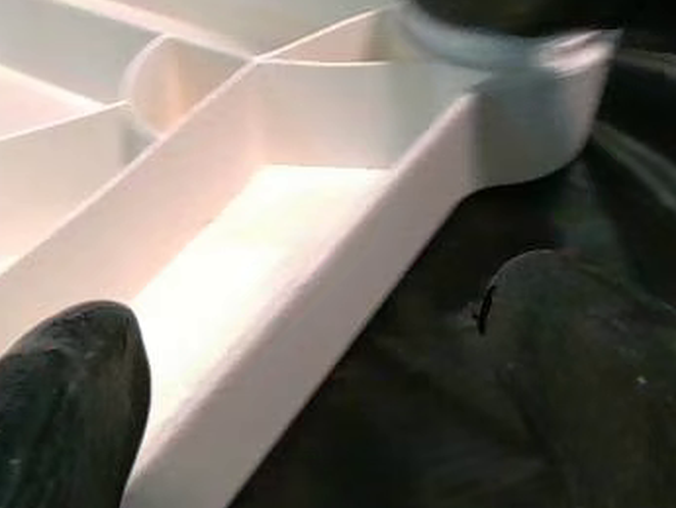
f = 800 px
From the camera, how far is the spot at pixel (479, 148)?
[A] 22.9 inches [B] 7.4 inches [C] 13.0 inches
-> B
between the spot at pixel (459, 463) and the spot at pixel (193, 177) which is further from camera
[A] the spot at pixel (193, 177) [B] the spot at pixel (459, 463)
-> A
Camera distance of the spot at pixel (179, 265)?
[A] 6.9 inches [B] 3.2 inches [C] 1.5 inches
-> A
